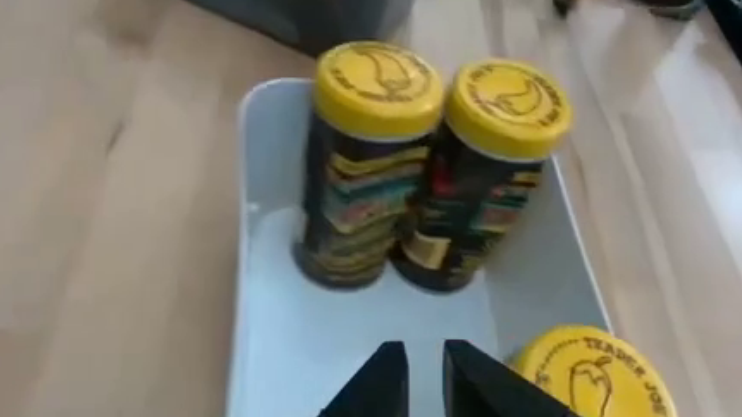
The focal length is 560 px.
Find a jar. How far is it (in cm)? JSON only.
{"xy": [376, 85], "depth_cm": 20.2}
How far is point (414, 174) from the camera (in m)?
0.23
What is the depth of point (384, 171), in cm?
21.9
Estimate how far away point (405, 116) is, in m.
0.20
